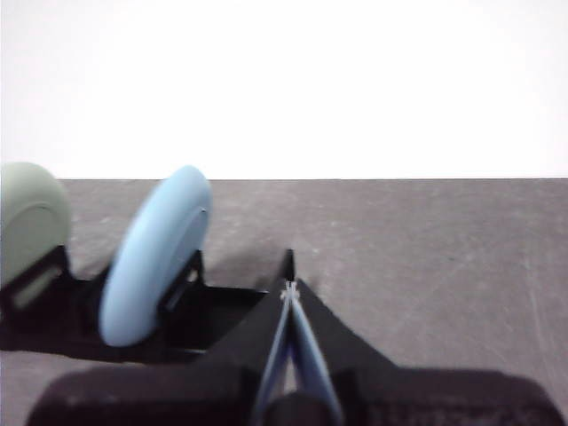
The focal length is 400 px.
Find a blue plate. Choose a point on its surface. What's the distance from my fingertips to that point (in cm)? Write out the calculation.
Where the fingertips would meet: pixel (290, 288), depth ≈ 13.4 cm
Blue plate: pixel (166, 232), depth ≈ 35.3 cm
Forward = object depth - fingertip depth = 35.3 - 13.4 = 21.9 cm
Right of the fingertips ≈ -11.0 cm
Down from the fingertips ≈ -0.7 cm
Total distance = sqrt(forward^2 + right^2 + down^2) = sqrt(21.9^2 + (-11.0)^2 + (-0.7)^2) = 24.5 cm
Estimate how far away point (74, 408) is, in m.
0.05
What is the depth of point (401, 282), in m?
0.52
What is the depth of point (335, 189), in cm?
79.4
